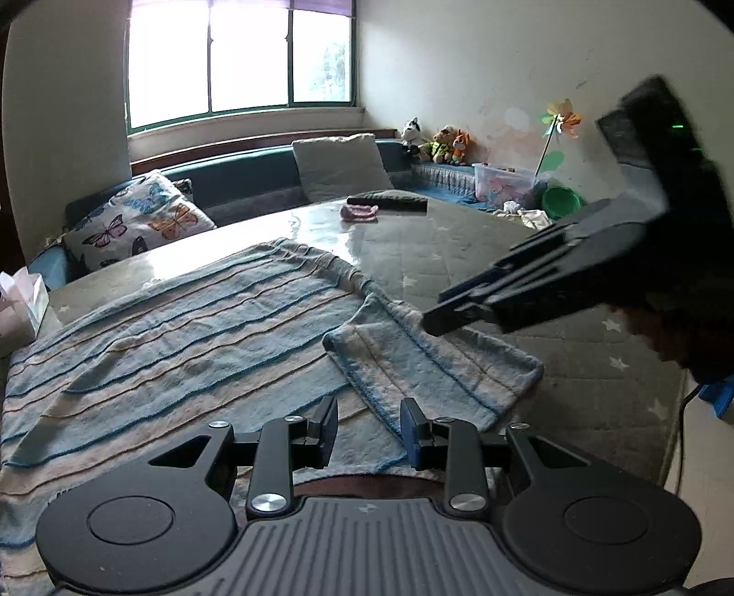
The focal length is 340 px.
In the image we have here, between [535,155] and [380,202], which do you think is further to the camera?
[535,155]

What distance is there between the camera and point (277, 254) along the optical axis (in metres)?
0.435

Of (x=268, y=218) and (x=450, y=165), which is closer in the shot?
(x=268, y=218)

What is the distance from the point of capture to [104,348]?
0.870 ft

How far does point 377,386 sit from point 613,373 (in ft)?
0.683

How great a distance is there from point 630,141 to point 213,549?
0.763 feet

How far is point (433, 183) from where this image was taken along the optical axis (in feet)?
7.314

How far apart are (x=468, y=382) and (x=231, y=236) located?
463mm

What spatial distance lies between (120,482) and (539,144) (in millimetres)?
2269

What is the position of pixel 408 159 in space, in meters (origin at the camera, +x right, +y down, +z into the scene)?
(0.289, -1.217, 2.309)

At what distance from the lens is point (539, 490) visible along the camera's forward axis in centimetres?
6.1

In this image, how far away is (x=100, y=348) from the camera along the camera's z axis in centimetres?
26.6

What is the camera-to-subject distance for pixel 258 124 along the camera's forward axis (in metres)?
2.233

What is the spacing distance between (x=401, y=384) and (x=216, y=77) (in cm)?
287.1

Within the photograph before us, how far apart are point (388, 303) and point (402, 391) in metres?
0.092

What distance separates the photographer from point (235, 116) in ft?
6.861

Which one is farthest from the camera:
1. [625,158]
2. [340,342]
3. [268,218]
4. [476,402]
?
[268,218]

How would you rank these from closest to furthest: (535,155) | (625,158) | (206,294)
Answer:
(625,158), (206,294), (535,155)

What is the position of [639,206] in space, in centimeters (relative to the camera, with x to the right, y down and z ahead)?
(14.2, -6.2, 13.0)

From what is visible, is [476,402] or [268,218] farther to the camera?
[268,218]

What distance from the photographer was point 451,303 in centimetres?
19.2

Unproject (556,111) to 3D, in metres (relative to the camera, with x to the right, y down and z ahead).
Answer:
(1.042, -1.189, 1.419)

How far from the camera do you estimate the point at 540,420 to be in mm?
206
